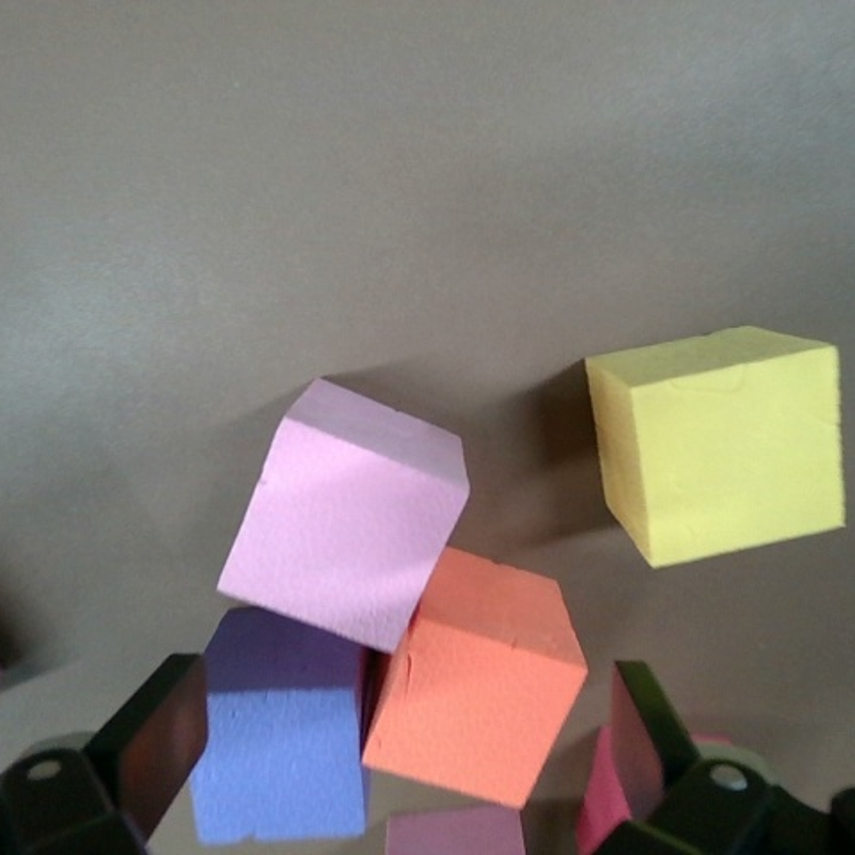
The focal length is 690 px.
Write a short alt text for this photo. A black gripper reaches toward several colourful foam-like cubes on a plain grey surface.
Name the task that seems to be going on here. Picking up or sorting coloured blocks
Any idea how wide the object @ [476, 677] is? Around 6 cm
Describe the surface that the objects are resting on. A plain, smooth grey surface
